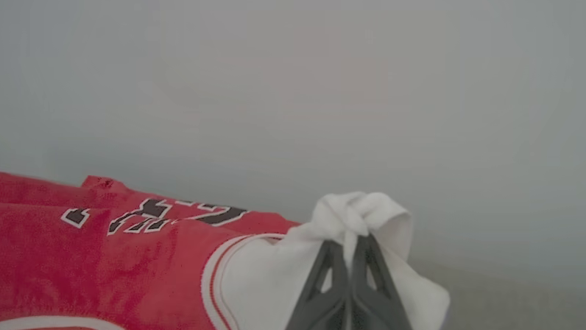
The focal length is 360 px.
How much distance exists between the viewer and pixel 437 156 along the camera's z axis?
0.365m

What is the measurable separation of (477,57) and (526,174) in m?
0.140

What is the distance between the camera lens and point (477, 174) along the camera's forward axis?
36.2 cm

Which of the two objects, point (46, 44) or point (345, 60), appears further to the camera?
point (46, 44)

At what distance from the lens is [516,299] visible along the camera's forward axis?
0.268 m

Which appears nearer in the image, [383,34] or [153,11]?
[383,34]

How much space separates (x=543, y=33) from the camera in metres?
0.264

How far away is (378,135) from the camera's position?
37.4 centimetres

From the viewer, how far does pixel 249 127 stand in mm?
425

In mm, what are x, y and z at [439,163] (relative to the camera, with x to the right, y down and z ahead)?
(153, -2, 369)

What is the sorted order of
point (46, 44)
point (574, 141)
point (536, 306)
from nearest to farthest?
point (536, 306)
point (574, 141)
point (46, 44)

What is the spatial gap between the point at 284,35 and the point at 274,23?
0.043 ft

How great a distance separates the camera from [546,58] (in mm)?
273

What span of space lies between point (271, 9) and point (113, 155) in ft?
1.084

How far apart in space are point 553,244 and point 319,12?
360 millimetres

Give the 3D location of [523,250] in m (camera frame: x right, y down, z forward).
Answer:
(0.276, 0.103, 0.404)

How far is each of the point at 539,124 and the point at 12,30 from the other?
0.562 metres

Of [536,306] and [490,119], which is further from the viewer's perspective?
[490,119]

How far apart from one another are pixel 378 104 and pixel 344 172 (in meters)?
0.098

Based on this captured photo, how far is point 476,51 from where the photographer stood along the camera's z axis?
0.289m

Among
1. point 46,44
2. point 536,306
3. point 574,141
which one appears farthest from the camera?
point 46,44

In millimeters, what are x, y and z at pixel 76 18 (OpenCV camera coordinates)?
(-219, -149, 405)

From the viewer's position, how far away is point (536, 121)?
30.8 centimetres
